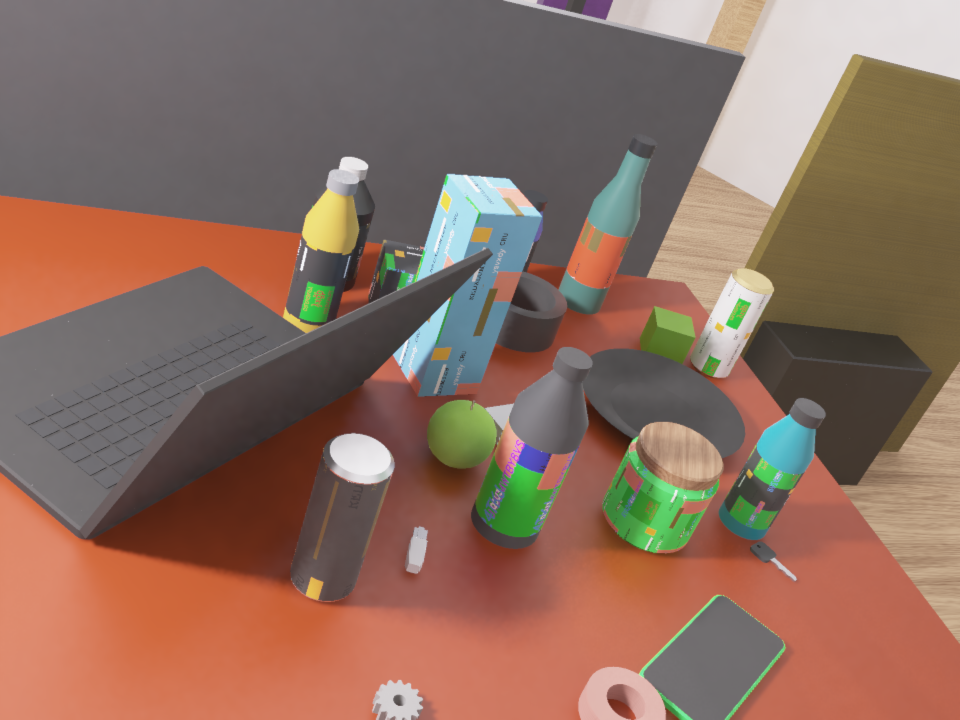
lens-to-key at pixel (x=769, y=556) distance: 100 cm
the jar at pixel (x=662, y=487) observed depth: 91 cm
lens-to-surface at (x=73, y=326) distance: 95 cm
